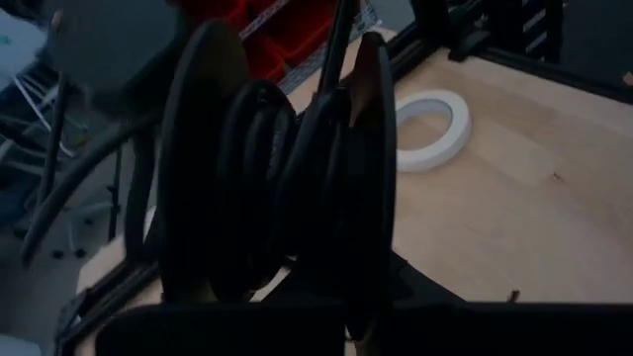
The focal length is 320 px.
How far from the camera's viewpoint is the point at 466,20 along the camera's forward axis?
1.468ft

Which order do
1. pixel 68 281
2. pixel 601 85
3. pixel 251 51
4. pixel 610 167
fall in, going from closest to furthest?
pixel 610 167 → pixel 601 85 → pixel 251 51 → pixel 68 281

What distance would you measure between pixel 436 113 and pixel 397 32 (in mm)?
216

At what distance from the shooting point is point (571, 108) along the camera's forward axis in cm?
30.8

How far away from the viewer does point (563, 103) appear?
0.32 m

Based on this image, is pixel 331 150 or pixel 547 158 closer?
pixel 331 150

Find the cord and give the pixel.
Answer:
(296, 198)

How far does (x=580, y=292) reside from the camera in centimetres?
22.8

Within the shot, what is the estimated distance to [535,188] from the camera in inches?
11.11

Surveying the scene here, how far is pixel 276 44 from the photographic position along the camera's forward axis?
176.7 cm

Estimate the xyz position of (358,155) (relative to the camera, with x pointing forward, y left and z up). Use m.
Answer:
(0.087, -0.011, 0.007)

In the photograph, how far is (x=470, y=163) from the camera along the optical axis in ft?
1.08

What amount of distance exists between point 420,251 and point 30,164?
2.74 m

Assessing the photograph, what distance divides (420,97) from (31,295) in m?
3.10

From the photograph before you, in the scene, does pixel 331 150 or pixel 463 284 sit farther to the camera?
pixel 463 284

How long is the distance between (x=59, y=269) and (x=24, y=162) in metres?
0.82

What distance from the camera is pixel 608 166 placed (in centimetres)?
26.2

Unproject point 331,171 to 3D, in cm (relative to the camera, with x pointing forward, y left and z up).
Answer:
(8.6, -0.4, 0.2)
